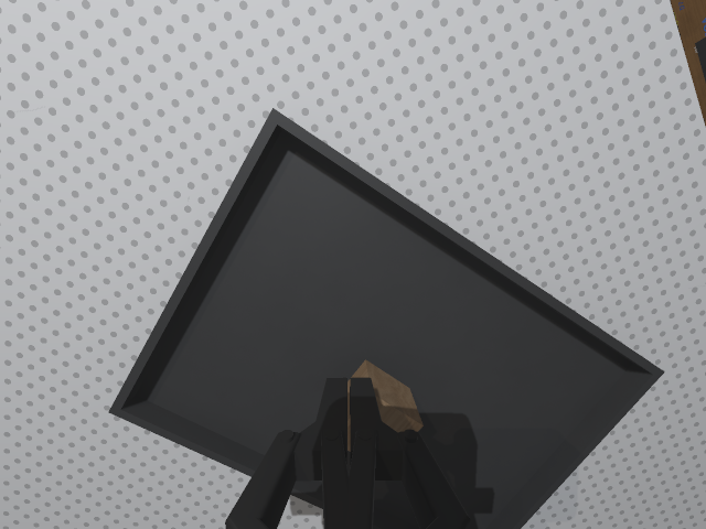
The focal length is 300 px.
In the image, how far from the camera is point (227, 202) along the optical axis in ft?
0.514

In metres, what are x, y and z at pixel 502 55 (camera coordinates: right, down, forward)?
(0.079, -0.111, 0.162)

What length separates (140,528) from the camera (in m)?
0.221

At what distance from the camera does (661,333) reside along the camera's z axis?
8.04 inches

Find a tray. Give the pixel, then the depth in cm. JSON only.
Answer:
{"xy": [391, 303], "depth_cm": 18.7}

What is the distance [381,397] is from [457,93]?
0.170 metres

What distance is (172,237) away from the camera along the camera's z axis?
17.5cm

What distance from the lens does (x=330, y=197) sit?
0.172 m

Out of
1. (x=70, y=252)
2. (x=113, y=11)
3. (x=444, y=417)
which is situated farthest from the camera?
(x=444, y=417)

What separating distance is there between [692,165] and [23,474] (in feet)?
1.539

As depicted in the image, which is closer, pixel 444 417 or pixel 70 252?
pixel 70 252

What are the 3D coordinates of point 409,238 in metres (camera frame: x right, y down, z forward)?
(0.033, -0.015, 0.179)

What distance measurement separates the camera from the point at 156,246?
0.176 metres

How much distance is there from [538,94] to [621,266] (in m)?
0.119

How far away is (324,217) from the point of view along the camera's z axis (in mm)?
174

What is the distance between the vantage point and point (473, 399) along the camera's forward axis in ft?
0.674

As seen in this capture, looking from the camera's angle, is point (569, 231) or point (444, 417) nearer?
point (569, 231)

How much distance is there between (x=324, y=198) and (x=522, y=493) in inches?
9.93
